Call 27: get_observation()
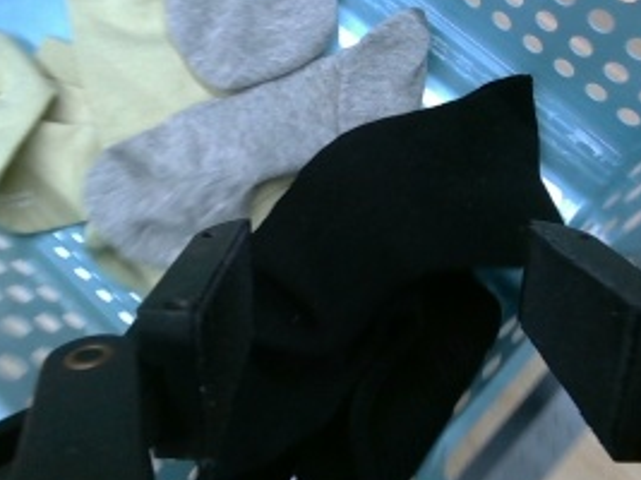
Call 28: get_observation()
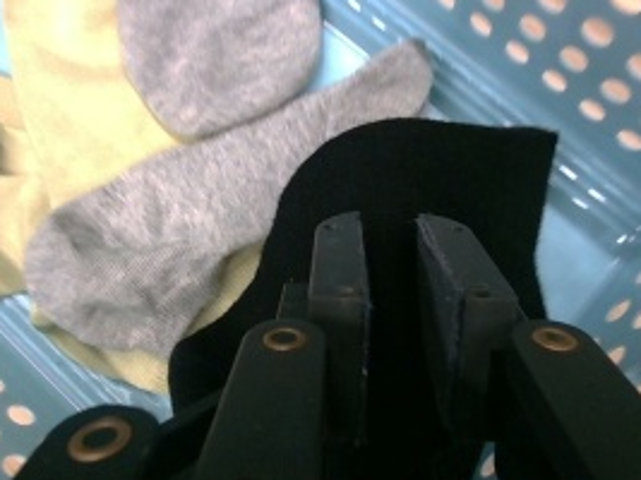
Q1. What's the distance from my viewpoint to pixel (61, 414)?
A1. 18.6 cm

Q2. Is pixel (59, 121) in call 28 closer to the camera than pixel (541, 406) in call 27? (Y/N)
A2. N

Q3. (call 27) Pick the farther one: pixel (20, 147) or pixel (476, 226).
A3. pixel (20, 147)

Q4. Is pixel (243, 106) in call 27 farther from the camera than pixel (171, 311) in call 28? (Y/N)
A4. Y

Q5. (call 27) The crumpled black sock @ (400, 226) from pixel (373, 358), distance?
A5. 4.4 cm

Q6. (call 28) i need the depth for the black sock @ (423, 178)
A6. 13.3 cm

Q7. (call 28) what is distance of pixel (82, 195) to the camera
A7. 18.0 cm

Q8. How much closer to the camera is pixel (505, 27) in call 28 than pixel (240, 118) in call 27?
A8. 5.1 cm

